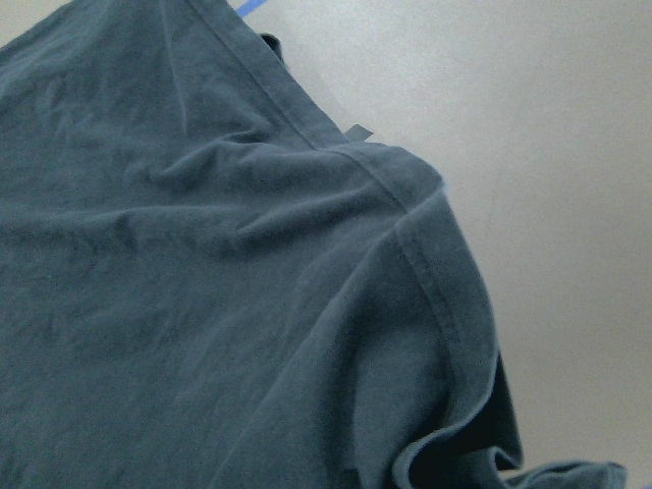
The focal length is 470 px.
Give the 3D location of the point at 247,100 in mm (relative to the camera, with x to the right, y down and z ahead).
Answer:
(-54, -97, 319)

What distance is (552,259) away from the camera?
0.273 m

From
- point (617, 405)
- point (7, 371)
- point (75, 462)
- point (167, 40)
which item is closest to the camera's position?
point (617, 405)

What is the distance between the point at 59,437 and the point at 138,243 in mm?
126

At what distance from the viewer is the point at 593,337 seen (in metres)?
0.260

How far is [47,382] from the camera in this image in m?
0.299

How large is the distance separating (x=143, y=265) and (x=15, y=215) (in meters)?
0.110

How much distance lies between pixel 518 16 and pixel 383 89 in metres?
0.098

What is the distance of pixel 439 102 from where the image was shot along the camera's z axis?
31.0 centimetres

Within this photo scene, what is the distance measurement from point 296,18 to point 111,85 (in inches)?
5.74

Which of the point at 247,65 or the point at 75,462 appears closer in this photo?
the point at 75,462

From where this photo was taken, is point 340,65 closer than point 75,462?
No

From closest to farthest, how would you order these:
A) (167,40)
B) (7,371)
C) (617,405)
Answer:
(617,405) → (7,371) → (167,40)

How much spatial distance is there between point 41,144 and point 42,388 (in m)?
0.174

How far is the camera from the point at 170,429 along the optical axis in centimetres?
26.9

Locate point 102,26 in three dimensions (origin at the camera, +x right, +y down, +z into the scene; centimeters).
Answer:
(-17.4, -16.7, 36.4)

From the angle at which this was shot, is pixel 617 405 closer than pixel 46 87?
Yes

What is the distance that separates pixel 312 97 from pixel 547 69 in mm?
155

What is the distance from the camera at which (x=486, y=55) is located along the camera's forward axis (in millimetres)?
309

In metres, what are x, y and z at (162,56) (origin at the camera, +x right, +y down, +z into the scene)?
(-0.120, -0.136, 0.343)

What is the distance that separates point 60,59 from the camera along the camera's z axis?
1.188 ft

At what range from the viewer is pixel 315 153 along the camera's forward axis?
11.43 inches

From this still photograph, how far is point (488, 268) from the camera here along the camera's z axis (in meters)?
0.280
